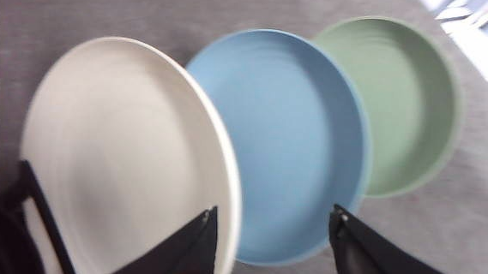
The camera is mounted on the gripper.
Is the pale green plate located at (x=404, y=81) to your left, gripper-wise? Answer yes or no.
no

The pale green plate — depth?
42.3 centimeters

